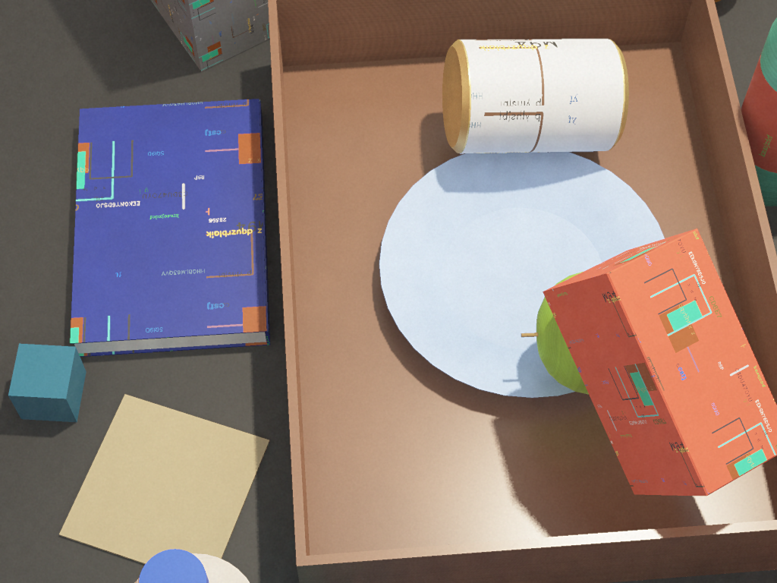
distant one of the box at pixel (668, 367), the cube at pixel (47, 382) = The cube.
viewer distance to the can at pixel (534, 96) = 35.7 inches.
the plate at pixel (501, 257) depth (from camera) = 37.1 inches.
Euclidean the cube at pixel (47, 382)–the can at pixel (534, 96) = 13.9 inches.
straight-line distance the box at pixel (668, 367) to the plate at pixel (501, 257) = 8.7 inches.
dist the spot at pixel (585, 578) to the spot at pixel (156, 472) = 10.5 inches.
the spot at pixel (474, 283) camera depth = 36.7 inches.
